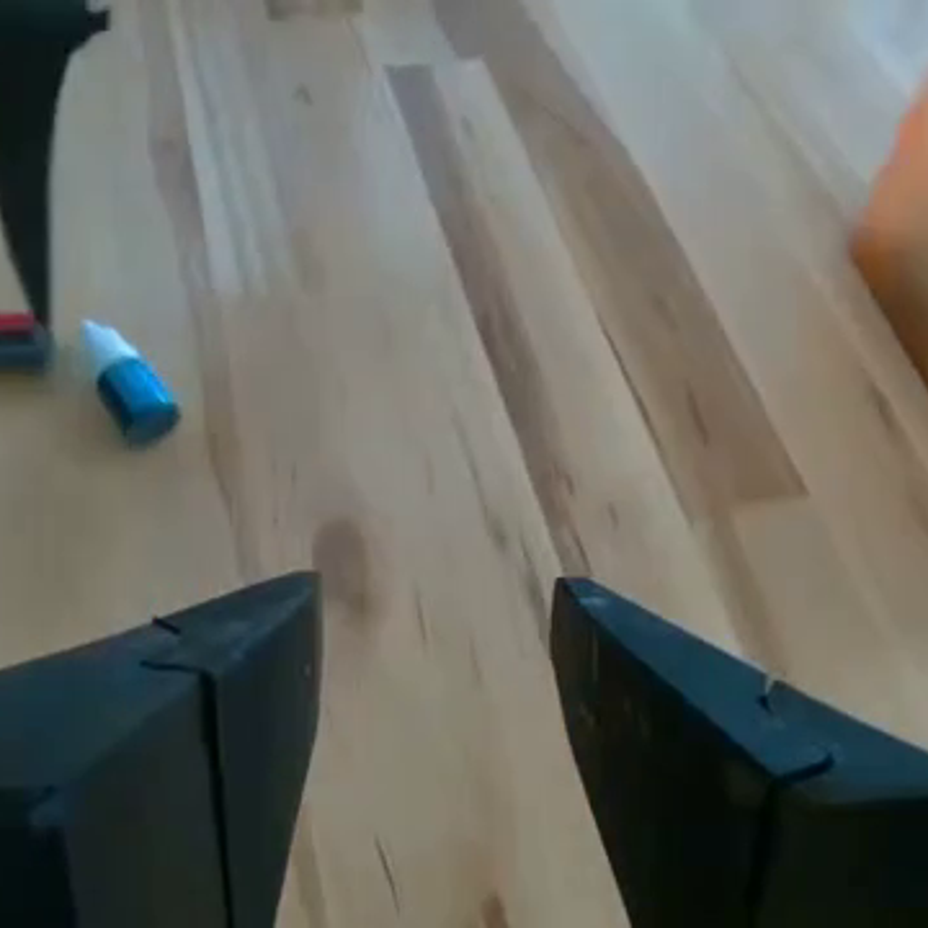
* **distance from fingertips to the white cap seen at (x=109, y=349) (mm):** 192
